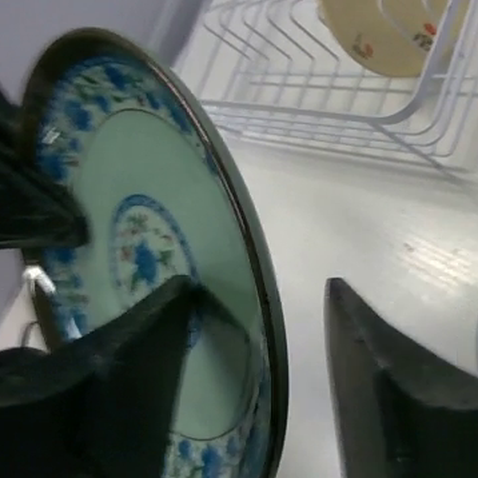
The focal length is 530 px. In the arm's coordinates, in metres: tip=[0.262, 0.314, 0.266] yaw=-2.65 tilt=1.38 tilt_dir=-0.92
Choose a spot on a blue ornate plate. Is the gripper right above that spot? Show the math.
Blue ornate plate: pixel (115, 130)
Going straight down, the gripper lands at: (257, 290)
Offset right in the image ≈ -0.032 m
Offset up in the image ≈ 0.050 m
Image right, in the arm's axes = (cos(yaw), sin(yaw)) = (cos(-2.65), sin(-2.65)) = (-0.882, -0.472)
Image up, in the arm's axes = (-sin(yaw), cos(yaw)) = (0.472, -0.882)
Move = offset right · image right + offset up · image up = -0.032 · (-0.882, -0.472) + 0.050 · (0.472, -0.882) = (0.052, -0.029) m
Target = tip + move = (0.262, 0.314) + (0.052, -0.029) = (0.314, 0.285) m
Distance to move = √(0.052² + (-0.029)²) = 0.060 m
Lined up (within 0.02 m)? 0.060 ≥ 0.02, so no
